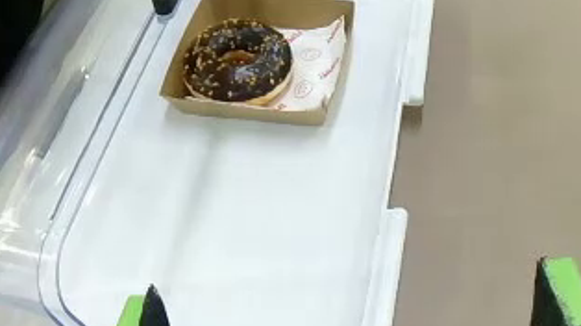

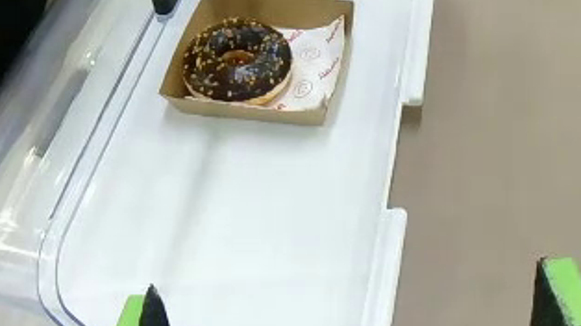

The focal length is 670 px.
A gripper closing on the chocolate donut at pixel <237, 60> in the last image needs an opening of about 9 cm.
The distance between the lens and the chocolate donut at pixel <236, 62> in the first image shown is 56 cm.
